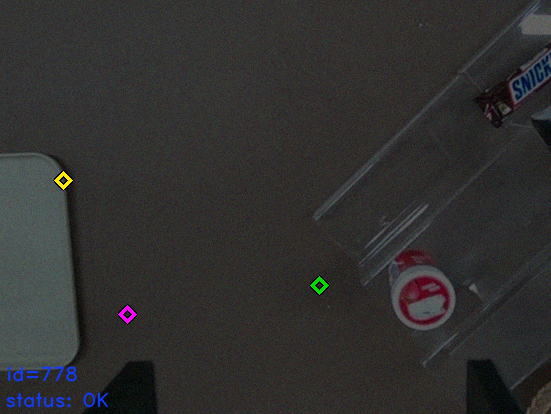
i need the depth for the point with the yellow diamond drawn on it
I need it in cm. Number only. 65.0
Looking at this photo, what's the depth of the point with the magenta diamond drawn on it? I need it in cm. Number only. 66.7
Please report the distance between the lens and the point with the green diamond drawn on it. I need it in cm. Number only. 62.7
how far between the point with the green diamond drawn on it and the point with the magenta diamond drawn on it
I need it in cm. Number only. 22.5
